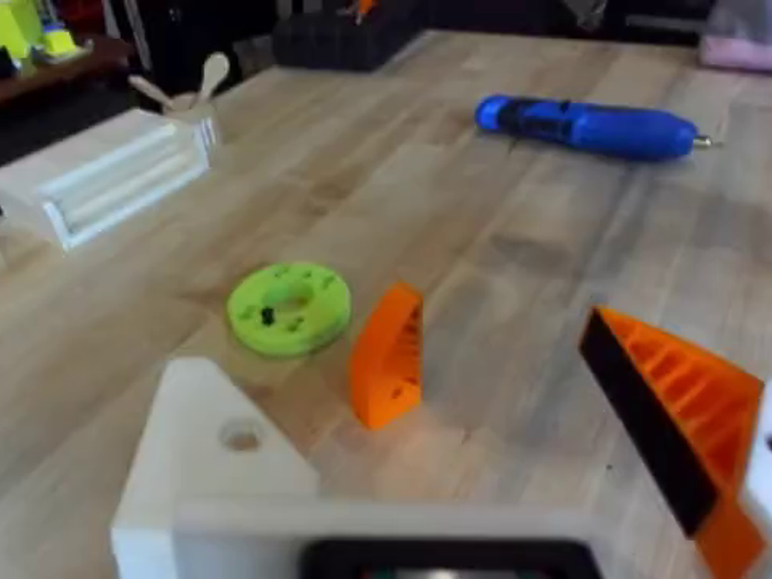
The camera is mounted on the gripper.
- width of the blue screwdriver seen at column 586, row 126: 4.8 centimeters
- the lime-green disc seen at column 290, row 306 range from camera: 44.6 centimeters
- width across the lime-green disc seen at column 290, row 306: 9.1 centimeters
